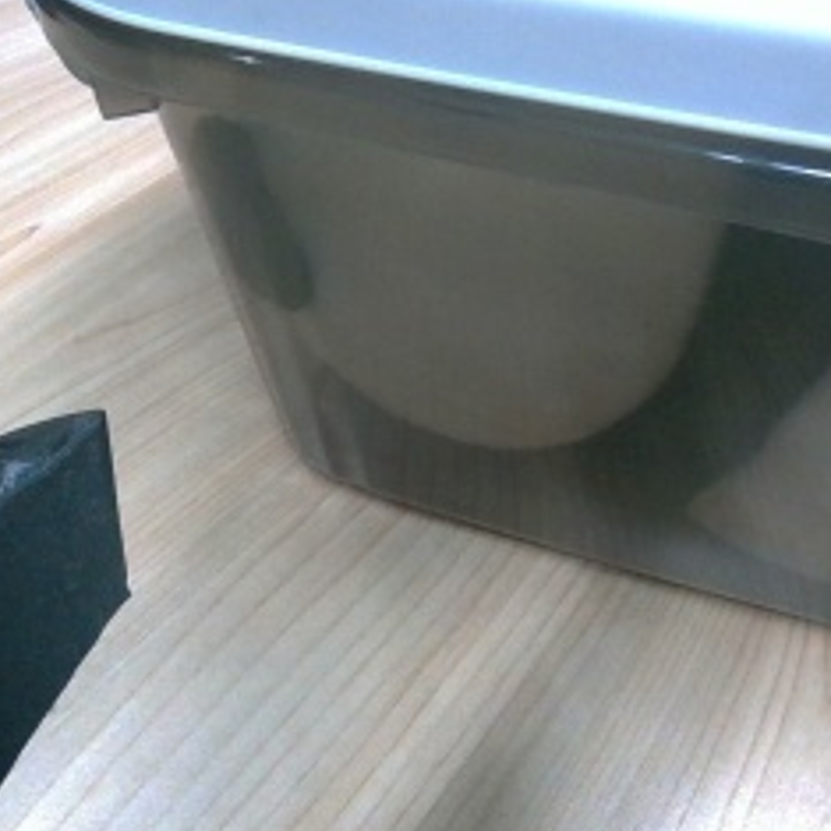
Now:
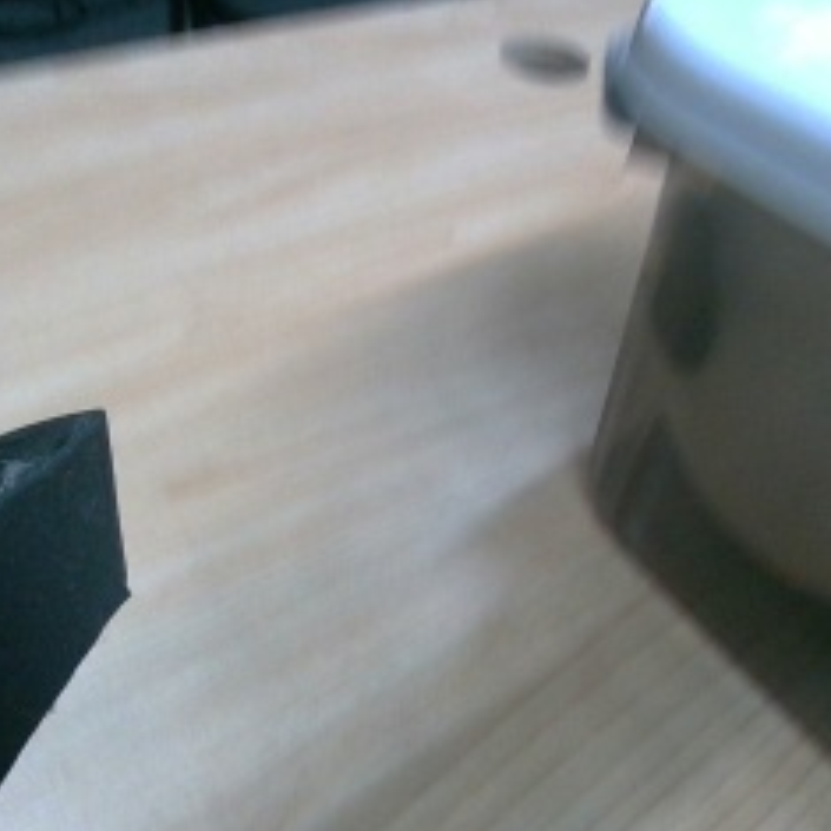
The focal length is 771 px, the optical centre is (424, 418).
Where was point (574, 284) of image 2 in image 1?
[176, 247]
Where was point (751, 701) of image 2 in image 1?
[350, 662]
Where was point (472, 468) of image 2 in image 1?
hidden
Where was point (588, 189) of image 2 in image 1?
hidden
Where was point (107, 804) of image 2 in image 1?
out of view
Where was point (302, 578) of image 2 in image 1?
out of view
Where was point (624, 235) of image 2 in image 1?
hidden
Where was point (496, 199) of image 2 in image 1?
[92, 173]
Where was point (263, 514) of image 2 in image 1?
out of view
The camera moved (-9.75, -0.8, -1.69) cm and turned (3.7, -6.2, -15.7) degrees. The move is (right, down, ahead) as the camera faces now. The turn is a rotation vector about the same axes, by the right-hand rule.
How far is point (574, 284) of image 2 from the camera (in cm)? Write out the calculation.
In image 1: (176, 247)
Lens distortion: small
Corrected for the turn = (176, 247) rotated by (-3.7, 6.2, 15.7) degrees = (313, 255)
Shift in x = 313 − 574 = -261 px
Pixels from centre = 313 − 424 = -111 px
Depth = (focal length × move right − pixels from centre × move ahead) ÷ shift = (771 × (-9.75) − (-111) × (-1.69)) ÷ (-261) = (-7517.25 − 187.59) ÷ (-261) = -7704.84 ÷ (-261) = 29.5 cm
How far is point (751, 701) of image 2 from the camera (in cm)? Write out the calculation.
In image 1: (350, 662)
Lens distortion: small
Corrected for the turn = (350, 662) rotated by (-3.7, 6.2, 15.7) degrees = (361, 696)
Shift in x = 361 − 751 = -390 px
Pixels from centre = 361 − 424 = -63 px
Depth = (focal length × move right − pixels from centre × move ahead) ÷ shift = (771 × (-9.75) − (-63) × (-1.69)) ÷ (-390) = (-7517.25 − 106.47) ÷ (-390) = -7623.72 ÷ (-390) = 19.5 cm
